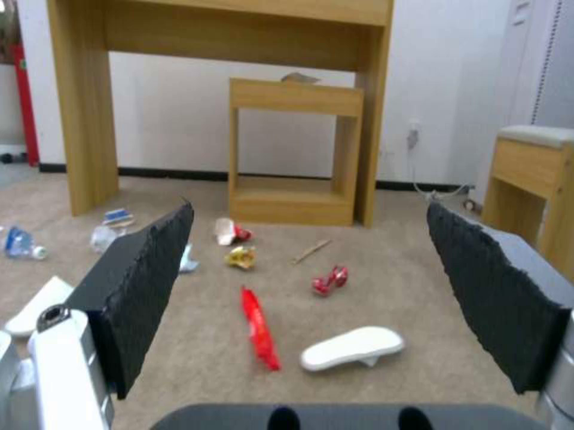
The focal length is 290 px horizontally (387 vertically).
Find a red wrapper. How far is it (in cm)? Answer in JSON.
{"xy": [260, 335], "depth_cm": 65.6}
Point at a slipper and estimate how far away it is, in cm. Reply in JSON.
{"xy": [363, 344], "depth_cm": 65.8}
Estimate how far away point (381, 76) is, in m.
1.229
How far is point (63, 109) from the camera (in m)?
1.155
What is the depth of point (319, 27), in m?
1.490
